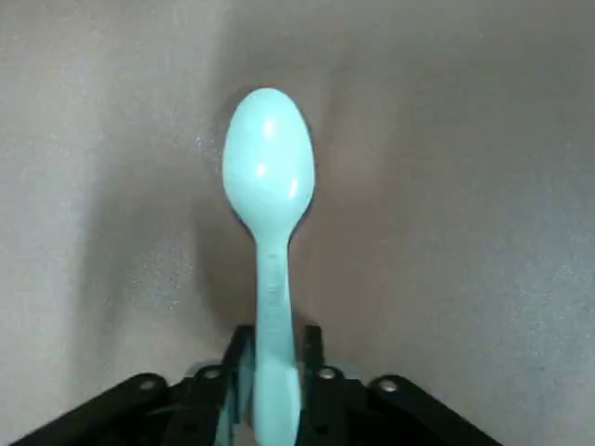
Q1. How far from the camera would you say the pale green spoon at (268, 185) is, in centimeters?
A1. 12.3 cm

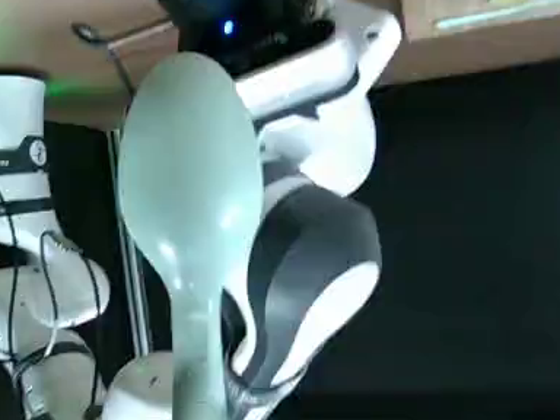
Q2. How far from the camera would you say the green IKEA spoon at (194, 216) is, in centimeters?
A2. 14.7 cm

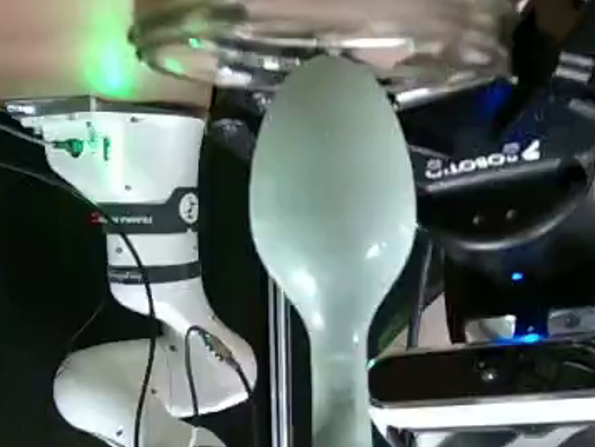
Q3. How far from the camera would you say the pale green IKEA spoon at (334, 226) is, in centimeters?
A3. 13.3 cm

